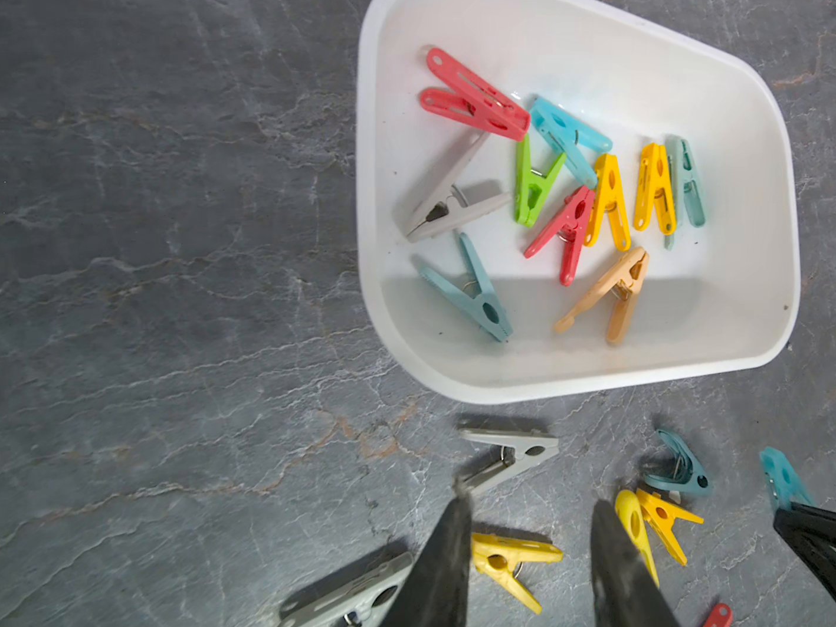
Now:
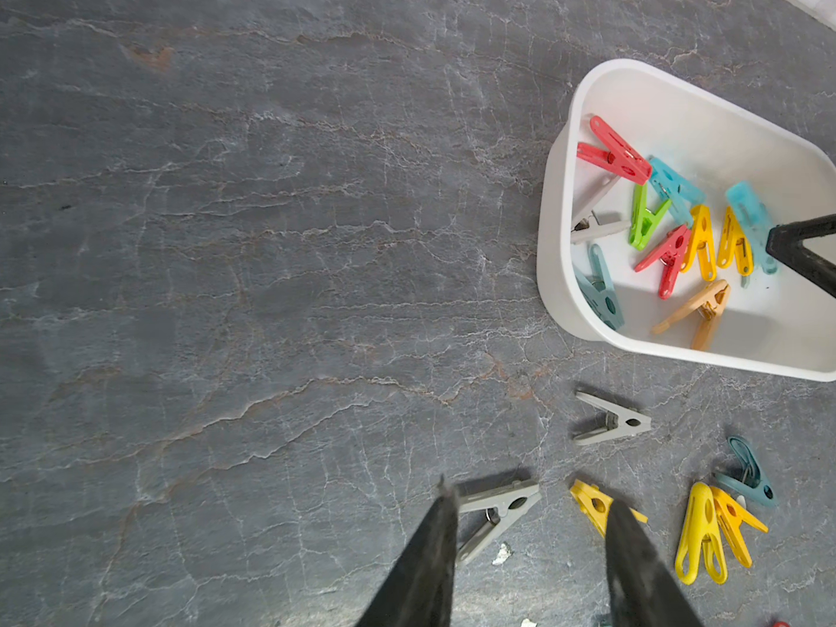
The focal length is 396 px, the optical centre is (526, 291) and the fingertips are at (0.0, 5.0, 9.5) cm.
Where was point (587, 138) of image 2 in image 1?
[433, 82]
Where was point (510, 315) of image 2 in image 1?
[351, 351]
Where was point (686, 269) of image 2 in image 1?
[592, 242]
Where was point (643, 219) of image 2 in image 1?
[530, 186]
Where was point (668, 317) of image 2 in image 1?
[573, 308]
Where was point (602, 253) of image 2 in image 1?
[472, 245]
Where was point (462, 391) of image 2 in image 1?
[291, 470]
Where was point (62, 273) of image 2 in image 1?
out of view
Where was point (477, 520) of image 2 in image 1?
[336, 624]
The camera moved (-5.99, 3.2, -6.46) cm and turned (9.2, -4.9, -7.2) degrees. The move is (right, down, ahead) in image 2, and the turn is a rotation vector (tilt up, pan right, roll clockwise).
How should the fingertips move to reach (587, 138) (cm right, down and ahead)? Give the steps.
In image 1: (433, 82)
Lens distortion: small
Corrected for the turn = (433, 82) rotated by (-9.2, 4.9, 7.2) degrees = (494, 153)
Parallax in x = 494 - 587 = -93 px
Pixels from centre = 494 - 526 = -32 px
Depth = (focal length * move right - pixels from centre * move ahead) / parallax = (396 * (-5.99) - (-32) * (-6.46)) / (-93) = (-2372.04 - 206.72) / (-93) = -2578.76 / (-93) = 27.7 cm
Right of the camera ~ 4.3 cm
Down from the camera ~ -10.0 cm
Offset = (right, down, depth) - fingertips = (4.3, -10.0, 27.7) - (0.0, 5.0, 9.5) = (4.3, -15.0, 18.2) cm
Between the fingers? no
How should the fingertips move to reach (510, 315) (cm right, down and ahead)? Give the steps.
In image 1: (351, 351)
Lens distortion: small
Corrected for the turn = (351, 351) rotated by (-9.2, 4.9, 7.2) degrees = (375, 394)
Parallax in x = 375 - 510 = -135 px
Pixels from centre = 375 - 526 = -151 px
Depth = (focal length * move right - pixels from centre * move ahead) / parallax = (396 * (-5.99) - (-151) * (-6.46)) / (-135) = (-2372.04 - 975.46) / (-135) = -3347.5 / (-135) = 24.8 cm
Right of the camera = (x - centre x) * depth / focal length = (510 - 526) * 24.8 / 396 = -1.0 cm
Down from the camera = (y - centre y) * depth / focal length = (315 - 291) * 24.8 / 396 = 1.5 cm
Offset = (right, down, depth) - fingertips = (-1.0, 1.5, 24.8) - (0.0, 5.0, 9.5) = (-1.0, -3.5, 15.3) cm
Between the fingers? no
